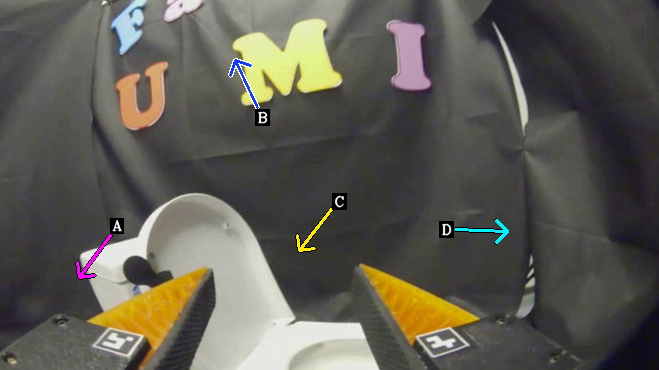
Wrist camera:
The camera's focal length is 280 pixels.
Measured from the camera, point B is forty inches away.
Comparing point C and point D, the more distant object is point C.
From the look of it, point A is thirty-four inches from the camera.
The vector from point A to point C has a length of forty-four inches.
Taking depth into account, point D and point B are fifty-four inches apart.
